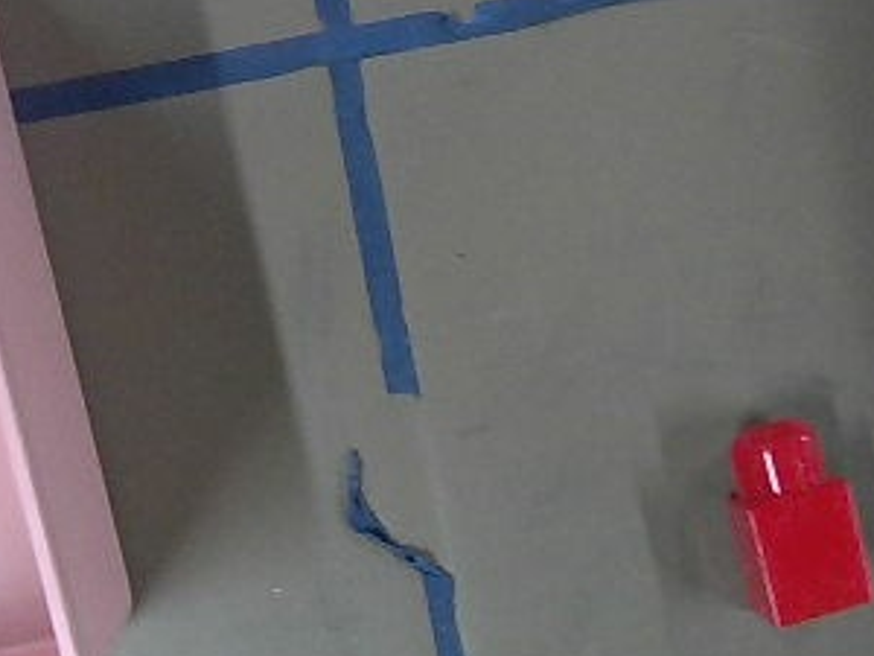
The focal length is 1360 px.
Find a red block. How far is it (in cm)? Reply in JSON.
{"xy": [790, 511], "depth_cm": 39.3}
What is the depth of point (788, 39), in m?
0.404
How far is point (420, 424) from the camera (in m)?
0.417
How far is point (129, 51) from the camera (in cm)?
39.9
